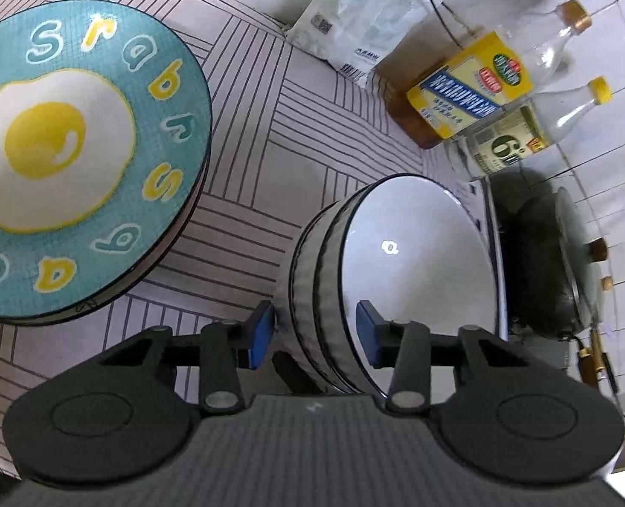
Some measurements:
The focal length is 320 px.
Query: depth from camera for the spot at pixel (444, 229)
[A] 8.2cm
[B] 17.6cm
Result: B
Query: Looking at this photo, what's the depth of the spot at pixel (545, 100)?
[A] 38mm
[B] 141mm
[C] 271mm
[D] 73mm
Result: C
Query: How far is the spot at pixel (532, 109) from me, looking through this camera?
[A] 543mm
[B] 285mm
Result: B
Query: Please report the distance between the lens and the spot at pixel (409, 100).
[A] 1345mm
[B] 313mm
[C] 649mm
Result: B
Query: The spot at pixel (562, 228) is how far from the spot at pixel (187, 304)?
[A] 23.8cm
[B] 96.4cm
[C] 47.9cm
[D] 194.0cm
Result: C
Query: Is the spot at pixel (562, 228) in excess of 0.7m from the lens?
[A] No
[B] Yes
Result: A
